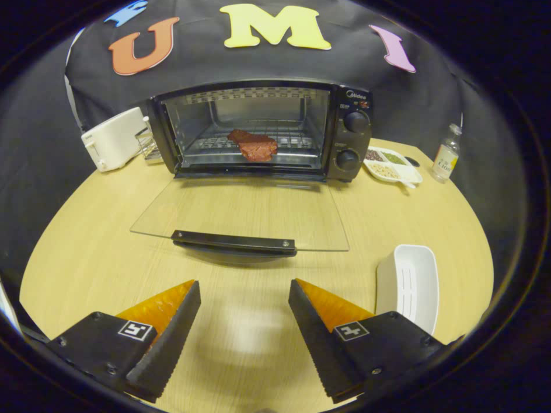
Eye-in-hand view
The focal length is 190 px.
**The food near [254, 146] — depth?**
0.294 metres

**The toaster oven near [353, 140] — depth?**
0.257 metres

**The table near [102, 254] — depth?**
0.189 metres

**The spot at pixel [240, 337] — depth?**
0.139 metres

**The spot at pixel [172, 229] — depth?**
0.244 metres

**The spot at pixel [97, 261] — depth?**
0.178 metres

